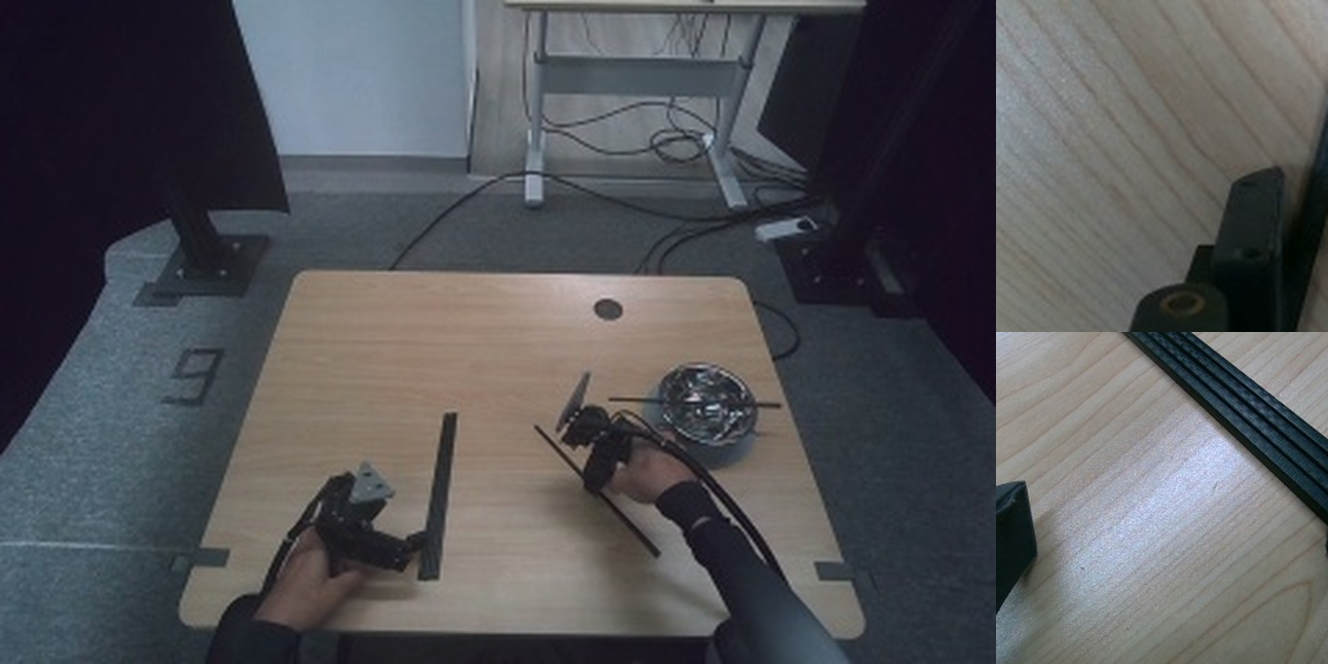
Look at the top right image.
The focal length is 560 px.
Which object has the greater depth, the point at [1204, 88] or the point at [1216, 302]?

the point at [1204, 88]

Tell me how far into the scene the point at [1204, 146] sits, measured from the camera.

around 10.6cm

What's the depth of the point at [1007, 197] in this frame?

around 11.8cm

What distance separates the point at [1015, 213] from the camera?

around 11.8cm

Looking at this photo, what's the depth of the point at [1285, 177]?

around 10.4cm

